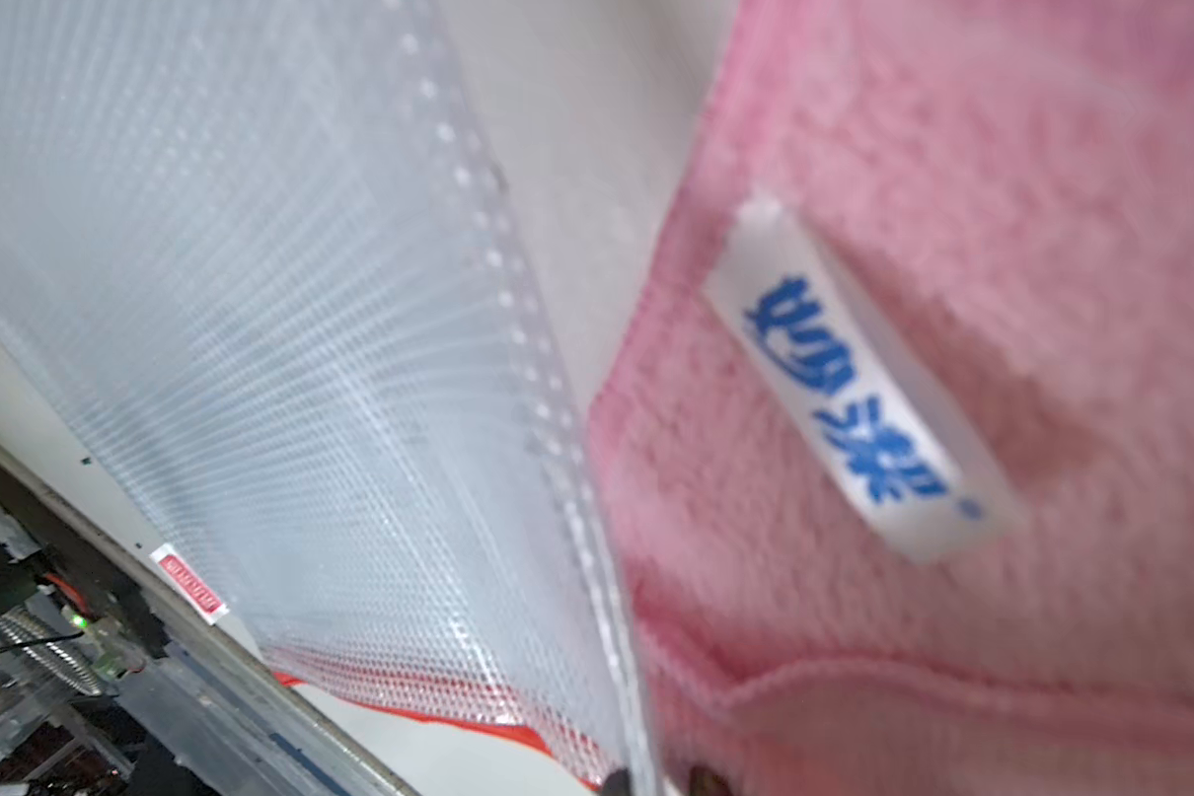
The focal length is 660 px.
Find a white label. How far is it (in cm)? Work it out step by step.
Location: (882, 424)
Opposite edges: (795, 425), (904, 345)
Size in pixels = √((904 - 795)² + (425 - 345)²) = 135 px
Physical size ≈ 1.0 cm
Depth = focal length × physical size / size in pixels = 660 × 1.0 / 135 = 4.9 cm
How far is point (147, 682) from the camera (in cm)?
38.1
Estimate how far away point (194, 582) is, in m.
0.251
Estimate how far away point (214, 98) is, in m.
0.064
